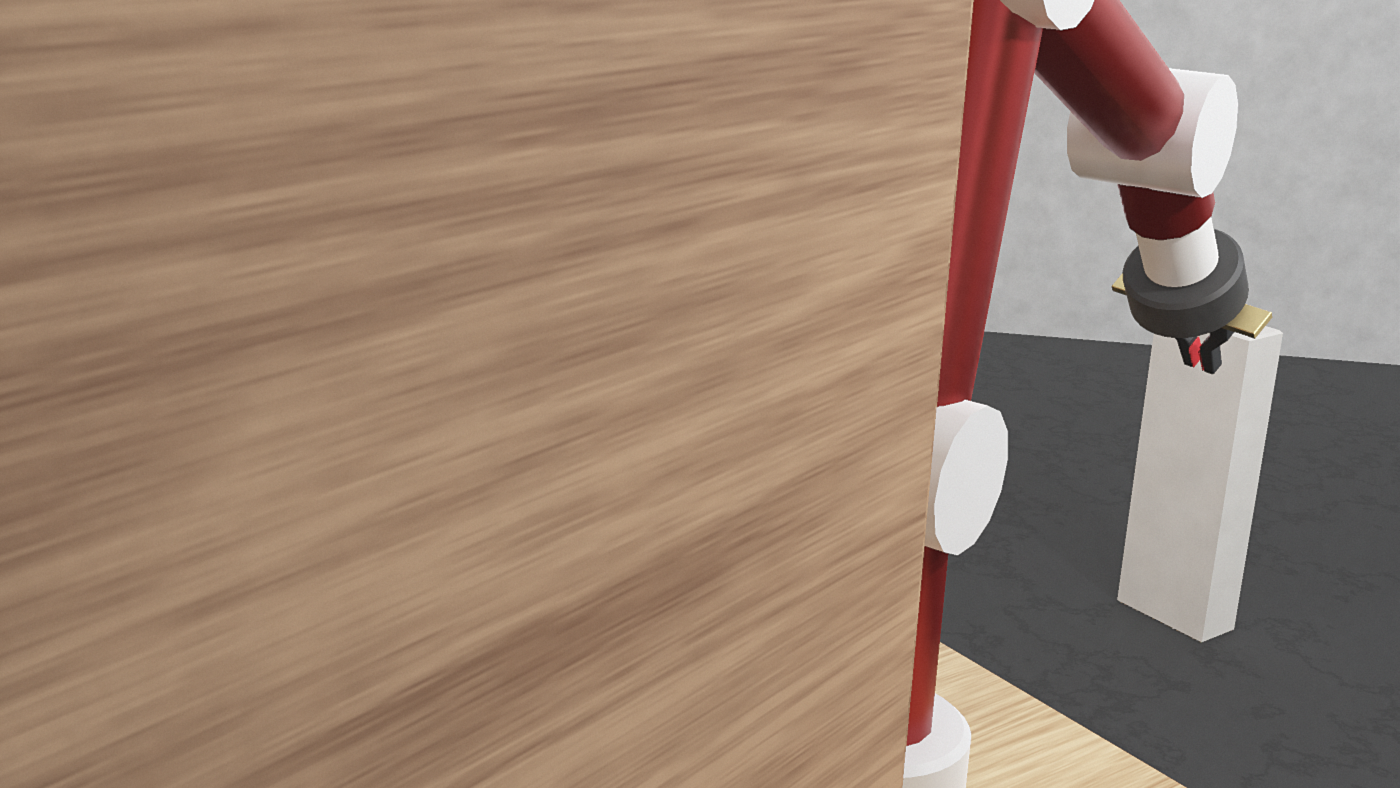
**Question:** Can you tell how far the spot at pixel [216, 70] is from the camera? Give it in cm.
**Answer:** Around 32.1 cm

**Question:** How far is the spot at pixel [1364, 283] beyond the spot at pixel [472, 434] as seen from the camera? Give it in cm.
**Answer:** Around 325.4 cm

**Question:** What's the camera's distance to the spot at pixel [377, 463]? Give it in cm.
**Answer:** Around 38.2 cm

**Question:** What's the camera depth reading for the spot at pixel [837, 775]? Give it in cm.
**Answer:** Around 61.1 cm

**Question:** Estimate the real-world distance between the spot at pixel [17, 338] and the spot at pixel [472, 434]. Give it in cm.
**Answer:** Around 12.9 cm

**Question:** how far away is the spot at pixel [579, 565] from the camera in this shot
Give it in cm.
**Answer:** Around 45.3 cm

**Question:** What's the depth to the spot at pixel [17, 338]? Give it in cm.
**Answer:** Around 30.1 cm

